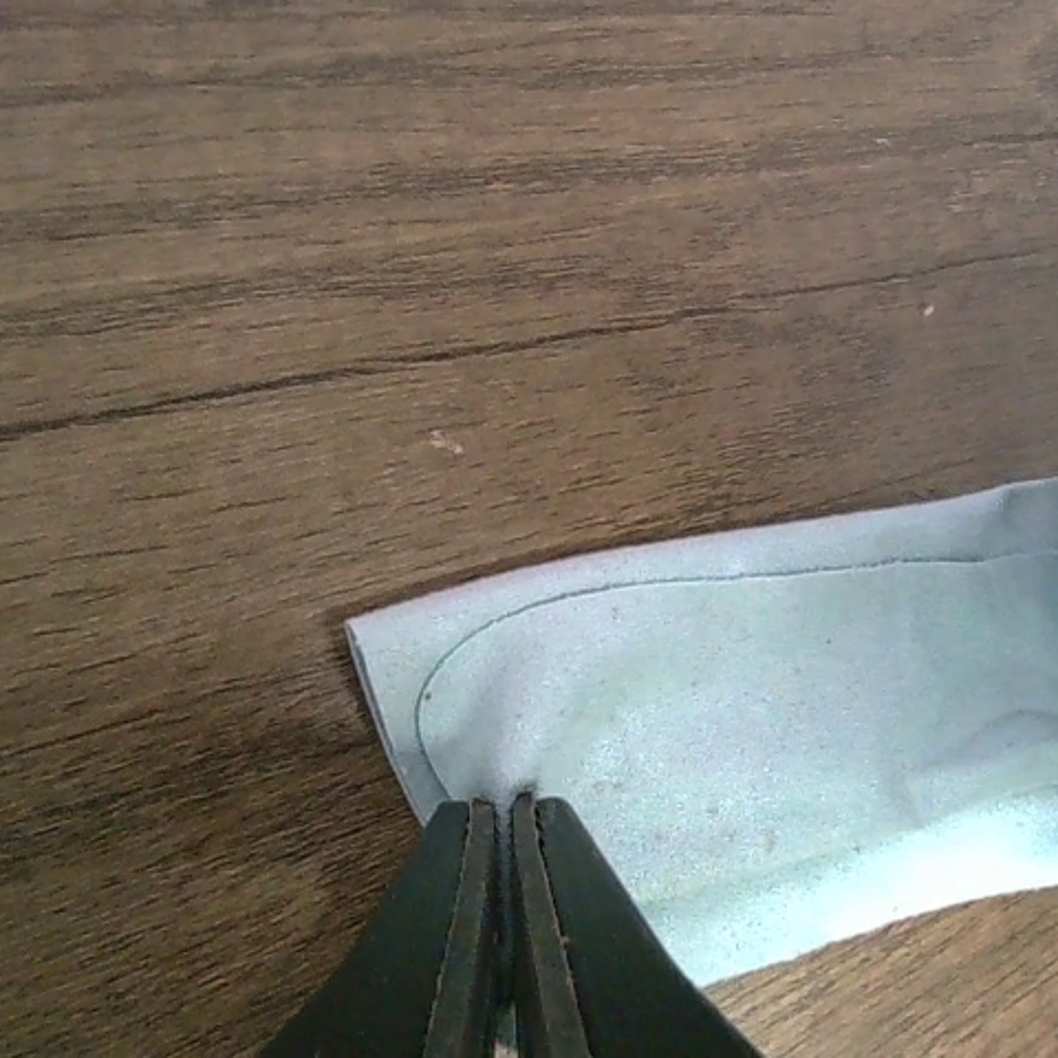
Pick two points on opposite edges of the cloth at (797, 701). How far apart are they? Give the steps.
Real size: about 5.5 cm
Endpoints: (766, 527), (839, 937)
Size in the image = sqrt((839 - 766)^2 + (937 - 527)^2) = 416 px
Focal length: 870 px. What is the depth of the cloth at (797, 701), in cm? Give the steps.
Distance from the camera = focal length * real size / size in the image = 870 * 5.5 / 416 = 11.5 cm
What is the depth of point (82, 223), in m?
0.094
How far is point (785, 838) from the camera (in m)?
0.111
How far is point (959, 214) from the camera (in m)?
0.141
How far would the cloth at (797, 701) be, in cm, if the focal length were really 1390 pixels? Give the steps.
Distance from the camera = focal length * real size / size in the image = 1390 * 5.5 / 416 = 18.4 cm
